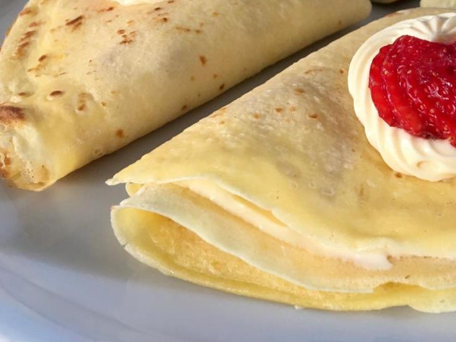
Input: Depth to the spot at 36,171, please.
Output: It's 11.2 in away.
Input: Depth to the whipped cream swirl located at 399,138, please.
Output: It's 10.3 in away.
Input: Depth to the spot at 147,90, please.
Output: It's 12.2 in away.
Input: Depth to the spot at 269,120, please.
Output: It's 10.7 in away.
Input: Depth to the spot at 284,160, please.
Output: It's 10.2 in away.
